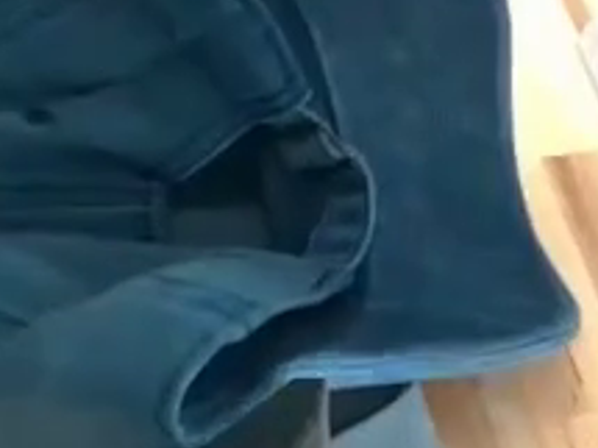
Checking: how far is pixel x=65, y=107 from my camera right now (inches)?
9.9 inches
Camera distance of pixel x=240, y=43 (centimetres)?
24.7 centimetres
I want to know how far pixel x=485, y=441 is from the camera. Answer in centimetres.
27.2 centimetres
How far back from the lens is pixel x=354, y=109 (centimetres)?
28.6 centimetres
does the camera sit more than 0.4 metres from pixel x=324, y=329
no
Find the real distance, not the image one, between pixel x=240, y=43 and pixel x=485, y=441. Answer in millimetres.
139 millimetres
